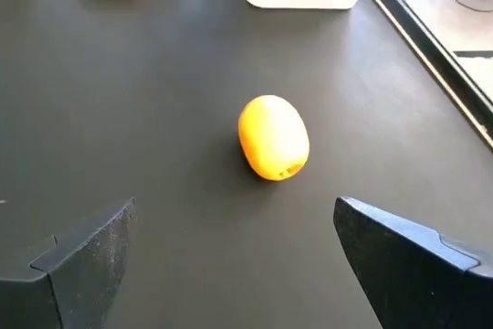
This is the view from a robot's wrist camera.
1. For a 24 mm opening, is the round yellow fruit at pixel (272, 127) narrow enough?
No.
